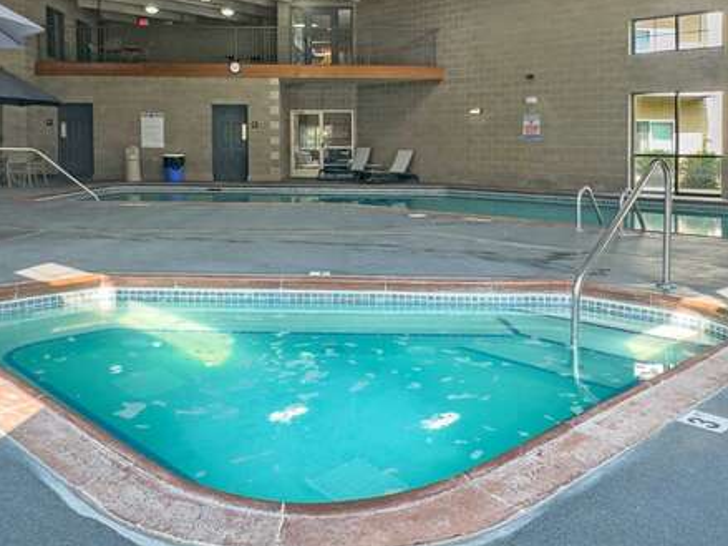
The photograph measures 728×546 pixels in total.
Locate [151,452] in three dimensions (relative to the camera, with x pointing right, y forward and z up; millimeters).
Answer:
(-835, 3248, -704)

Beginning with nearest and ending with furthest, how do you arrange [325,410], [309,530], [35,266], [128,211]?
[309,530], [325,410], [35,266], [128,211]

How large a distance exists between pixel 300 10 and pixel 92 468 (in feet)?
58.9

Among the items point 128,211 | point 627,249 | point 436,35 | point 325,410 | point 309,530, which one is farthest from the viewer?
point 436,35

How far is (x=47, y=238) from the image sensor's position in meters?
7.53

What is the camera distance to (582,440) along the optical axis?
2573 mm

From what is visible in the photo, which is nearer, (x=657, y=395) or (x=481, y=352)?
(x=657, y=395)

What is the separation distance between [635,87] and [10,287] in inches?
475

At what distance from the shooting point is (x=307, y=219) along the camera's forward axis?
31.6ft

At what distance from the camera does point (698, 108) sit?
15.5 metres

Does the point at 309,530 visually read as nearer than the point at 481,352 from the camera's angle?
Yes

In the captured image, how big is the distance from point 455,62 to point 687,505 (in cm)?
1581

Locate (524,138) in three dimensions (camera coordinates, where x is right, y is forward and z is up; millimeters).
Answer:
(3125, 16129, 2615)

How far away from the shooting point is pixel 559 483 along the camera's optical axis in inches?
88.8

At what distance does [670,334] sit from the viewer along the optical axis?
469 centimetres

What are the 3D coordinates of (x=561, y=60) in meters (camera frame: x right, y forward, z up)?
(3.65, 15.33, 3.93)

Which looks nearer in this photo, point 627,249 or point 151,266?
point 151,266

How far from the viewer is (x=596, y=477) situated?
91.8 inches

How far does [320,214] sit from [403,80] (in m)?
8.00

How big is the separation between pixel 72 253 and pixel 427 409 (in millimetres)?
3910

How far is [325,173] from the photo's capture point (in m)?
19.2

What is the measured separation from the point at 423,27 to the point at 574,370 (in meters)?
14.5

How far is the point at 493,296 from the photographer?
5.27 meters
